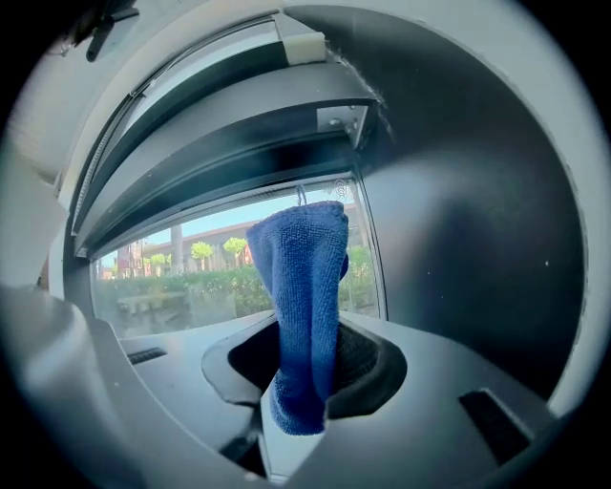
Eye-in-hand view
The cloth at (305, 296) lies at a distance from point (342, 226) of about 47 millimetres.
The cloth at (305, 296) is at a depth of 80 millimetres.
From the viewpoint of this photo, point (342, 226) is 87 millimetres away.
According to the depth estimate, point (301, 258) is 84 millimetres from the camera.
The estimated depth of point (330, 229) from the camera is 86 millimetres.
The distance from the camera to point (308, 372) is 74 millimetres.
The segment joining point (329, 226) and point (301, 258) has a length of 26 millimetres.
